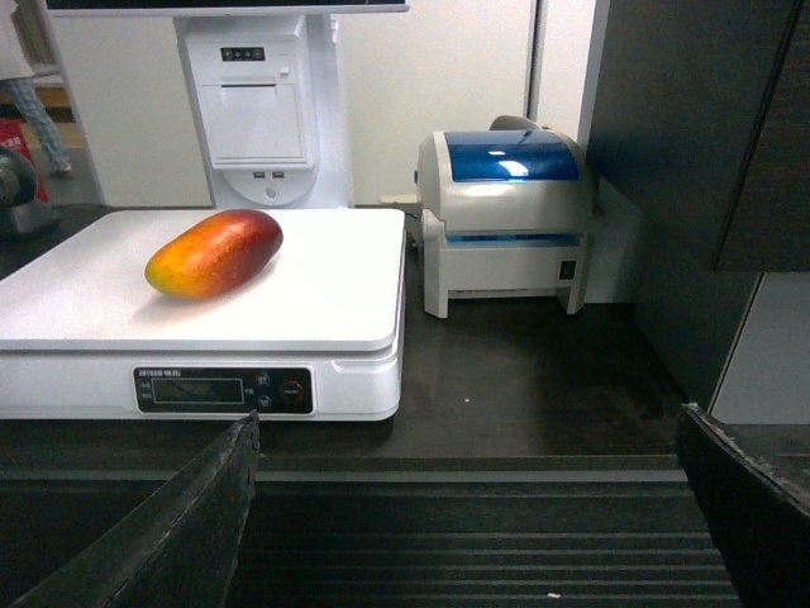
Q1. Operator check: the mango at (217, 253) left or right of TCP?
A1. Should be left.

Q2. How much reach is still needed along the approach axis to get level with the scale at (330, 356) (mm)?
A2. Around 229 millimeters forward.

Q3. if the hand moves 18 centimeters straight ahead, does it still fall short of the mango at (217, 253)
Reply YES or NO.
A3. YES.

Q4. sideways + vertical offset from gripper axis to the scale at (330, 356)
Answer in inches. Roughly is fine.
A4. Go 3 inches left and 6 inches down.

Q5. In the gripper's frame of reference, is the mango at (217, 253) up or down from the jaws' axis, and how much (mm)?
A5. You'd move 86 millimeters down.

